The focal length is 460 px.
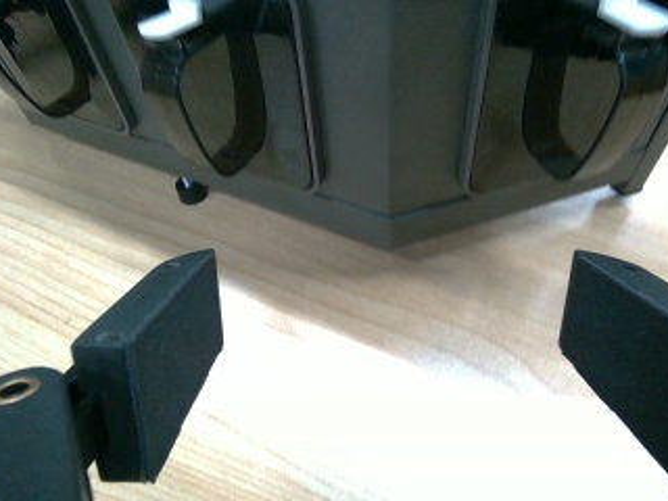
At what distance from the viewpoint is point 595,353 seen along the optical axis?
0.086 m

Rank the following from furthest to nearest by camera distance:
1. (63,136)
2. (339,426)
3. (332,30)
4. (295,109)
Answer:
(63,136), (339,426), (295,109), (332,30)

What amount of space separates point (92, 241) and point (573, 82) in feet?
0.756

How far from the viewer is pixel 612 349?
0.267 ft

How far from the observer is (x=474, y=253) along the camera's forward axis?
21.4cm

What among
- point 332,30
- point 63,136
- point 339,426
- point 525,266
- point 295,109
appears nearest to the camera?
point 332,30

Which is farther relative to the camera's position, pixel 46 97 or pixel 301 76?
pixel 46 97

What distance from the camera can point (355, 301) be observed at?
204 mm

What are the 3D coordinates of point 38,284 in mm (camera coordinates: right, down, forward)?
(-144, 17, 227)

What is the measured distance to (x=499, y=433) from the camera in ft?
0.536

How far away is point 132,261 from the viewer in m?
0.230

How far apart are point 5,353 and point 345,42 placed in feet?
0.646

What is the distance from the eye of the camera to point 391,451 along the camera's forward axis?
16.4 cm

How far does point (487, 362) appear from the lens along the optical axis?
180 mm

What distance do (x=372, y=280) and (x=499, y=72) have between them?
11.0 cm

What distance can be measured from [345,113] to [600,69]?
0.069 meters

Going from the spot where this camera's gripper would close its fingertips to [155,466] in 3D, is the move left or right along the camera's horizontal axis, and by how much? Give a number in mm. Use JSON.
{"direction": "left", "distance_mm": 41}

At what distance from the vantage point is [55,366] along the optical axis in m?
0.197

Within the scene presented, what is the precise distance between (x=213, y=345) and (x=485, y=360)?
0.123 m

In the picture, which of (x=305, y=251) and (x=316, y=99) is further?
(x=305, y=251)

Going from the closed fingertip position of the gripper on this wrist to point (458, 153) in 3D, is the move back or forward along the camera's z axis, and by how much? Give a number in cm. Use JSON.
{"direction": "forward", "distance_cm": 3.3}

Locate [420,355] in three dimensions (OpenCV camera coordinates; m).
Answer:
(0.036, 0.043, 0.185)

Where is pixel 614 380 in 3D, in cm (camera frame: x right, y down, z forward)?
(5.2, 2.4, 8.1)

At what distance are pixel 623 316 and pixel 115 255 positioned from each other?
0.737 feet

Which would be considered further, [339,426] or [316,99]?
[339,426]

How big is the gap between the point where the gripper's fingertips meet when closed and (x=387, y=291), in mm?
95

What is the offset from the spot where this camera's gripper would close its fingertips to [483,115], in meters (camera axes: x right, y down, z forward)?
(0.032, -0.047, 0.023)
